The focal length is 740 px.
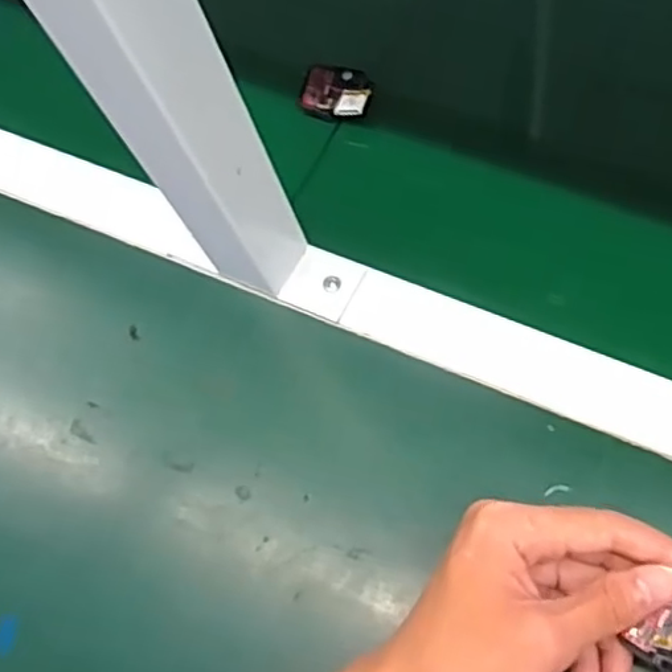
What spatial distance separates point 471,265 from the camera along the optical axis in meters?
0.514

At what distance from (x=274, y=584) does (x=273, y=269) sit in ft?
0.554

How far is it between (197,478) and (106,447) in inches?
2.26

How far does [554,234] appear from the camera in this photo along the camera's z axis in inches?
19.69

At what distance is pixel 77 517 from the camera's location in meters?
0.414

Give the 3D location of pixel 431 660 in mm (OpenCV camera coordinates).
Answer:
(40, 127, 287)

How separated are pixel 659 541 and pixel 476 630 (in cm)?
8.6

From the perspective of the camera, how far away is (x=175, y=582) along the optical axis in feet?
1.270

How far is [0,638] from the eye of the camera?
39.2 cm

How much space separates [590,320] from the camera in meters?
0.492

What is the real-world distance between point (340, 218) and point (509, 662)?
30.6cm

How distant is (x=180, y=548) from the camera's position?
0.395m

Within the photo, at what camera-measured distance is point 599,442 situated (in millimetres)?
367

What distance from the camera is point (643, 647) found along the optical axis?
0.289 meters

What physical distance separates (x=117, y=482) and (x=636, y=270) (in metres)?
0.348

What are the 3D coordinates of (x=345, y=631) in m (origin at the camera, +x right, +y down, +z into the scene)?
(0.009, 0.144, 0.363)

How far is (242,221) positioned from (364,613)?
20.2cm

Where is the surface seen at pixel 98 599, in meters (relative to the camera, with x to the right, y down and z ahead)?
(-0.112, 0.132, 0.392)
